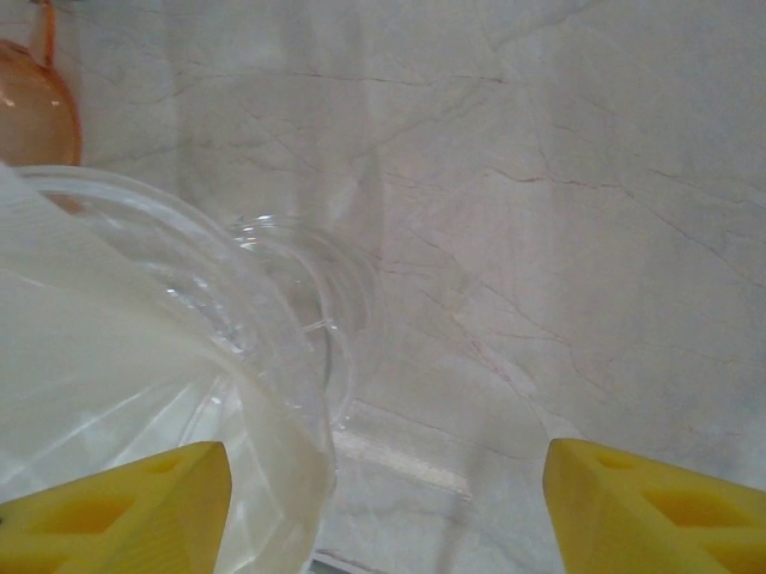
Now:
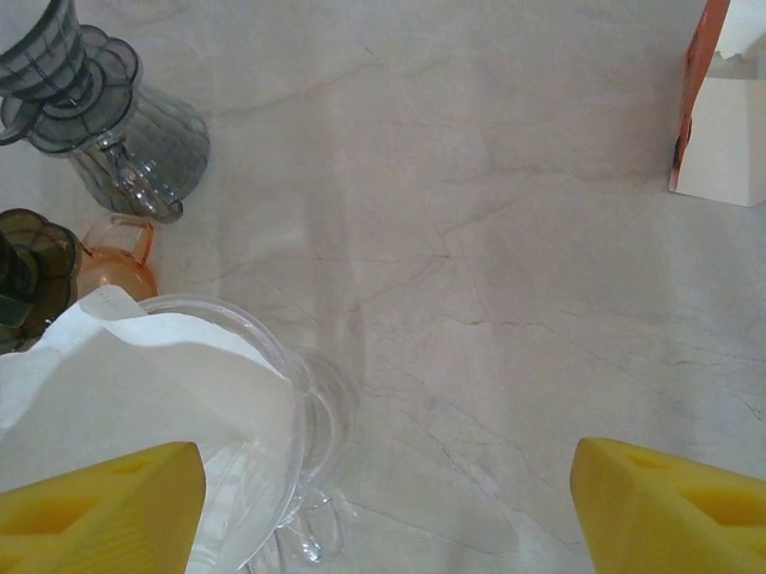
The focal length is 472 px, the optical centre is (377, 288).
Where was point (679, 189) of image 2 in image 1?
out of view
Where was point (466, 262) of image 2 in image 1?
[526, 91]
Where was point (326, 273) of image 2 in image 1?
[324, 96]
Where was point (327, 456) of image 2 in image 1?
[325, 343]
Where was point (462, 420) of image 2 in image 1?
[500, 307]
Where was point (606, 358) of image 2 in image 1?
[697, 237]
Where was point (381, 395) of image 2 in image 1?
[396, 270]
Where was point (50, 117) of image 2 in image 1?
out of view
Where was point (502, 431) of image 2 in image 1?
[548, 322]
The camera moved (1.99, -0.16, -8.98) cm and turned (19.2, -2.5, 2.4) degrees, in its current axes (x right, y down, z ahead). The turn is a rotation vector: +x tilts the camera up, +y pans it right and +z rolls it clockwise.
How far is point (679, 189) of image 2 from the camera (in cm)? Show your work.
Same point in image 1: out of view, so can't triangulate
Estimated depth ≈ 34.1 cm
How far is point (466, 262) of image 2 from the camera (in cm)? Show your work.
Same point in image 1: (526, 91)
Lens distortion: small
With the camera's turn undone = (526, 91) rotated by (-19.2, 2.5, -2.4) degrees = (532, 252)
Parallax in x = 532 − 466 = 66 px
Pixels from centre = 532 − 377 = 155 px
Depth = (focal length × move right − pixels from centre × move ahead) ÷ parallax = (472 × 1.99 − 155 × (-8.98)) ÷ 66 = (939.28 − (-1391.9)) ÷ 66 = 2331.18 ÷ 66 = 35.3 cm
